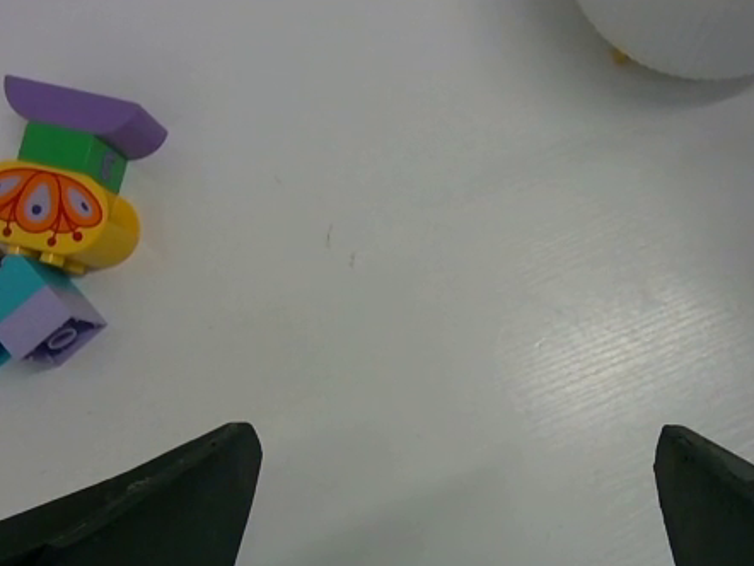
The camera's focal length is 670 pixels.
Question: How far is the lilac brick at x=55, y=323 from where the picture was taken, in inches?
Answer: About 11.7 inches.

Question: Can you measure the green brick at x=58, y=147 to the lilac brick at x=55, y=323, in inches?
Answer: About 3.2 inches.

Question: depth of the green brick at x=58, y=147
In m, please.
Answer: About 0.303 metres.

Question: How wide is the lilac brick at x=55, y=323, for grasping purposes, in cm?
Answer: About 3.9 centimetres.

